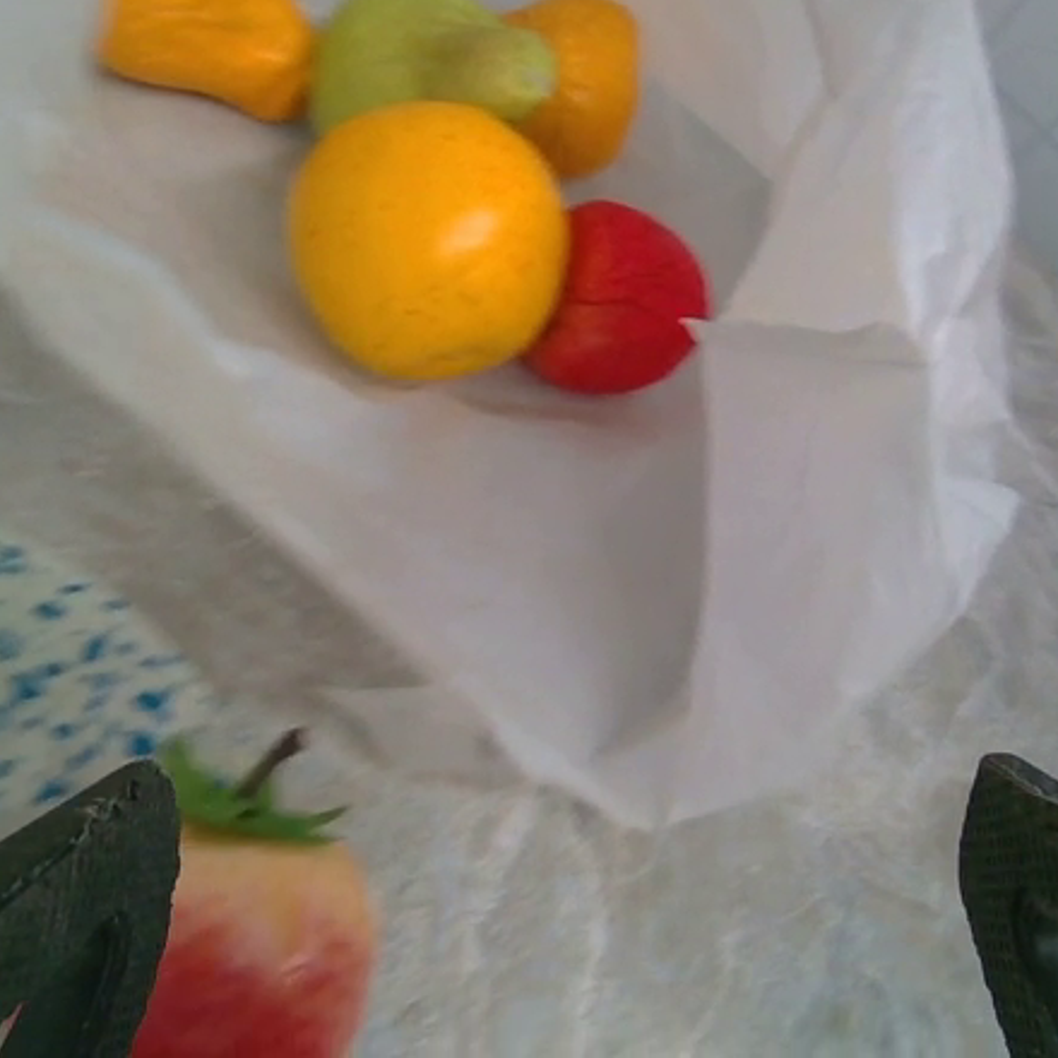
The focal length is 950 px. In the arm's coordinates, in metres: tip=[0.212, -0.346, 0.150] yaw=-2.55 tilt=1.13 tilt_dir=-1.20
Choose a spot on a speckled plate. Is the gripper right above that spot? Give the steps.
Speckled plate: pixel (32, 698)
Where the gripper would land: (353, 937)
Error right in the image ≈ -0.065 m
Error up in the image ≈ 0.050 m
Image right, in the arm's axes = (cos(yaw), sin(yaw)) = (cos(-2.55), sin(-2.55)) = (-0.830, -0.558)
Image up, in the arm's axes = (-sin(yaw), cos(yaw)) = (0.558, -0.830)
Move = error right × image right + error up × image up = -0.065 × (-0.830, -0.558) + 0.050 × (0.558, -0.830) = (0.082, -0.005) m
New position = tip + move = (0.212, -0.346) + (0.082, -0.005) = (0.294, -0.351) m
Distance to move = √(0.082² + (-0.005)²) = 0.082 m
Lined up (within 0.02 m)? 0.082 ≥ 0.02, so no
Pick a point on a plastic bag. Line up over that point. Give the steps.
Plastic bag: pixel (753, 532)
Where the gripper would land: (353, 937)
Error right in the image ≈ 0.071 m
Error up in the image ≈ 0.082 m
Image right, in the arm's axes = (cos(yaw), sin(yaw)) = (cos(-2.55), sin(-2.55)) = (-0.830, -0.558)
Image up, in the arm's axes = (-sin(yaw), cos(yaw)) = (0.558, -0.830)
Move = error right × image right + error up × image up = 0.071 × (-0.830, -0.558) + 0.082 × (0.558, -0.830) = (-0.013, -0.108) m
New position = tip + move = (0.212, -0.346) + (-0.013, -0.108) = (0.199, -0.454) m
Distance to move = √((-0.013)² + (-0.108)²) = 0.109 m
Lined up before moving (within 0.02 m)? 0.109 ≥ 0.02, so no
